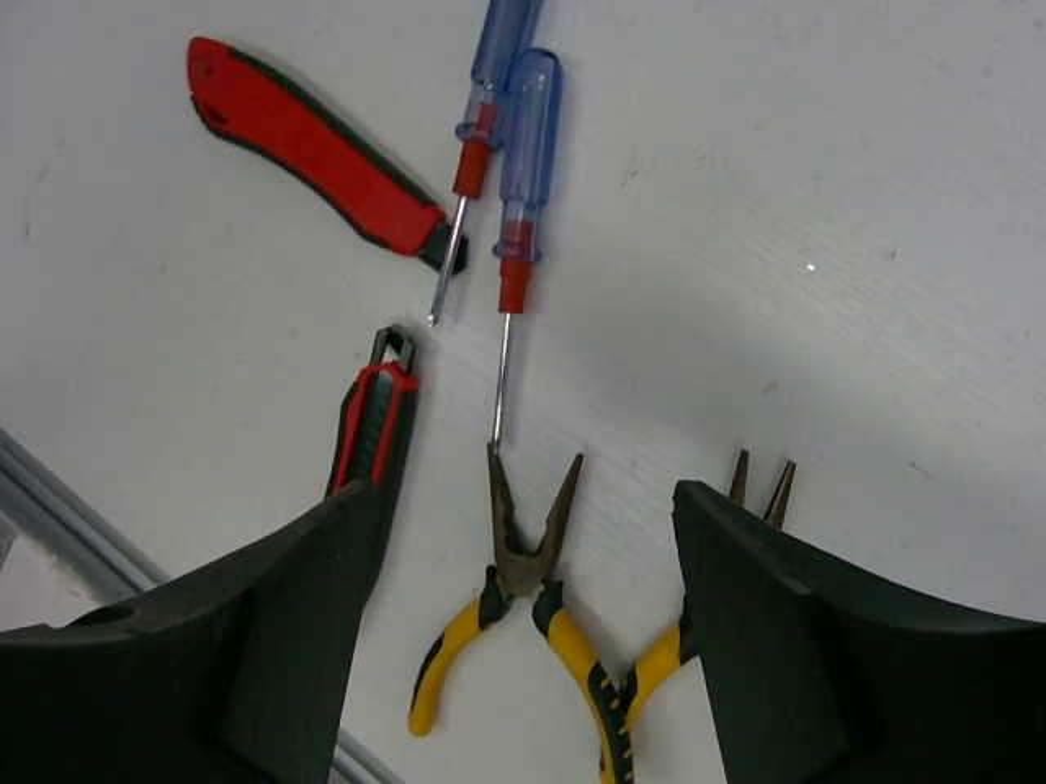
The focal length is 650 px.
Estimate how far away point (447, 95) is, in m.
0.276
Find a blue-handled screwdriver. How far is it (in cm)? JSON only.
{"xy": [496, 40], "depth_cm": 25.2}
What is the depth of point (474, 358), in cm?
28.7
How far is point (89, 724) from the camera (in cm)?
5.5
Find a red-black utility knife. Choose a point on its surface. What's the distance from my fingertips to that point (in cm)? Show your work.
Where the fingertips would meet: at (522, 497), depth ≈ 14.9 cm
Red-black utility knife: at (249, 105), depth ≈ 28.2 cm
Forward = object depth − fingertip depth = 28.2 − 14.9 = 13.3 cm
Right of the fingertips ≈ -12.3 cm
Down from the fingertips ≈ -15.2 cm
Distance = √(forward² + right² + down²) = √(13.3² + (-12.3)² + (-15.2)²) = 23.6 cm
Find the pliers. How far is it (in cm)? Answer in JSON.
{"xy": [520, 570], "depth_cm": 27.9}
